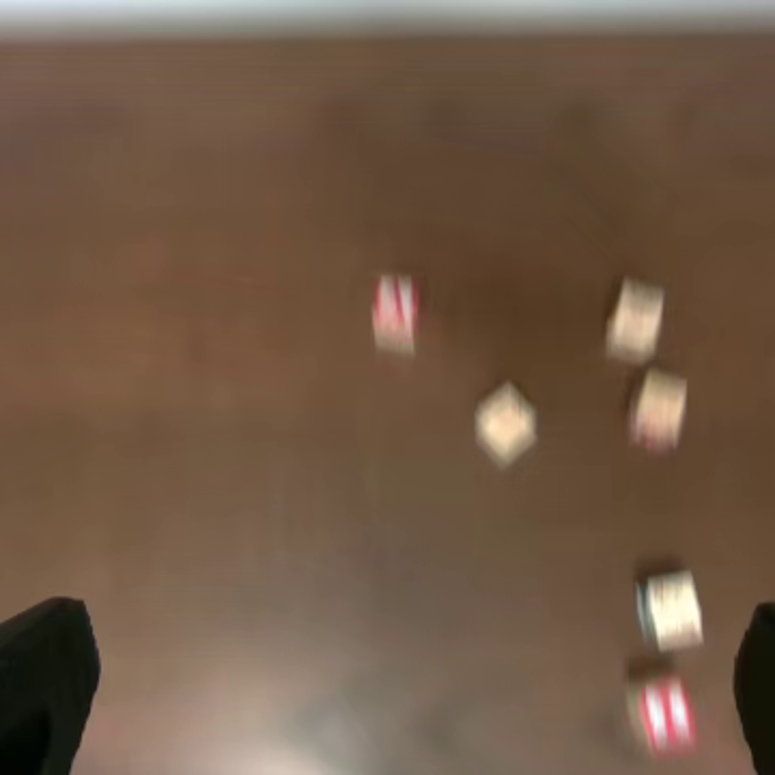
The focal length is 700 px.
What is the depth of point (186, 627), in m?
0.476
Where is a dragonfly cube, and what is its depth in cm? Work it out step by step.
Location: (397, 300)
Endpoints: (395, 276), (395, 351)
Size in the image = 351 − 276 = 75 px
Physical size ≈ 5.7 cm
Distance = focal length × physical size / size in the image = 700 × 5.7 / 75 = 53.2 cm
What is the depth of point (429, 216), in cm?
55.6
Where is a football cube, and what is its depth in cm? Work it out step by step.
Location: (659, 401)
Endpoints: (650, 448), (665, 374)
Size in the image = √((665 − 650)² + (448 − 374)²) = 76 px
Physical size ≈ 5.6 cm
Distance = focal length × physical size / size in the image = 700 × 5.6 / 76 = 51.6 cm
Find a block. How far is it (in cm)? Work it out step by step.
Location: (670, 606)
Endpoints: (641, 617), (698, 606)
Size in the image = √((698 − 641)² + (617 − 606)²) = 58 px
Physical size ≈ 3.7 cm
Distance = focal length × physical size / size in the image = 700 × 3.7 / 58 = 44.7 cm
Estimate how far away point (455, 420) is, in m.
0.513
